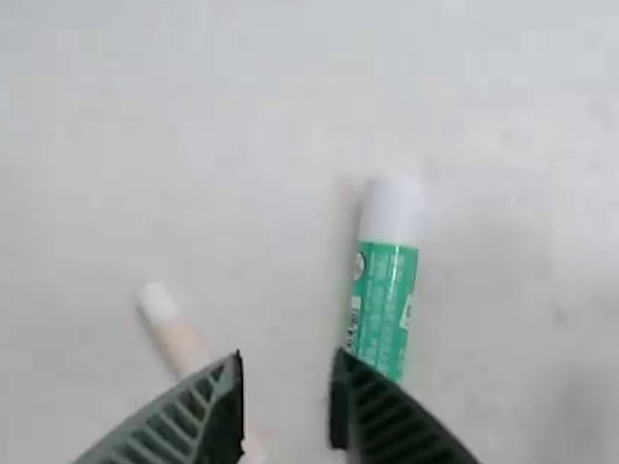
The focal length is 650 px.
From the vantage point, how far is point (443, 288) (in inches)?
8.03

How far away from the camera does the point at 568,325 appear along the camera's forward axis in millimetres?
200

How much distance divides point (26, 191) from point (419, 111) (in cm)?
14.3

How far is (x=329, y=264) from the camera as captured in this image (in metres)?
0.216

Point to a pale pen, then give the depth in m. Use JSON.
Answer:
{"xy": [172, 326], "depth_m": 0.219}

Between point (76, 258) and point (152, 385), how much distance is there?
53mm

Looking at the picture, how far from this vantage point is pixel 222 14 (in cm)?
23.5

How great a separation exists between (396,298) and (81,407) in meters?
0.118

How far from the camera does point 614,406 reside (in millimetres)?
198

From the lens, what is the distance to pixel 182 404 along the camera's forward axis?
0.114 meters

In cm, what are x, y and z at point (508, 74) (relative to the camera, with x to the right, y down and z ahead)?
(6.1, -4.8, 20.3)

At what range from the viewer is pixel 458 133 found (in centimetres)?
20.5

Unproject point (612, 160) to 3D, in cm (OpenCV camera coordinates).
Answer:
(9.0, -2.1, 19.9)

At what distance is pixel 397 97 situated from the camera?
0.211m

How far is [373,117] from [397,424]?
12.6cm
